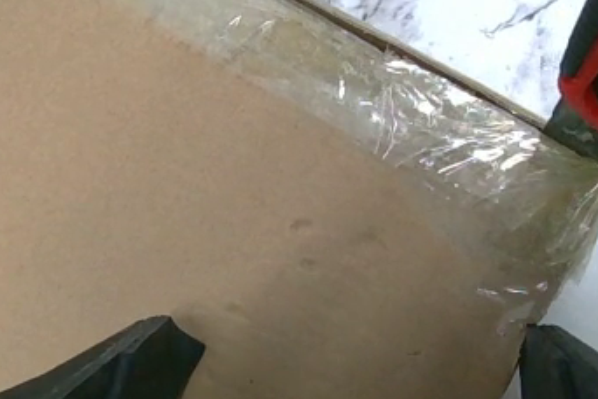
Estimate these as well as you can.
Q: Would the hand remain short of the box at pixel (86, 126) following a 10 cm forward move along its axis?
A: nope
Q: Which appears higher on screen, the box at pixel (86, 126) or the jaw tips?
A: The box at pixel (86, 126) is higher in the picture.
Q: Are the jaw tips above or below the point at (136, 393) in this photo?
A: The jaw tips appear above the point at (136, 393) in the photo.
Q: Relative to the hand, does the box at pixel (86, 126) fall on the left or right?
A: Left, that's it.
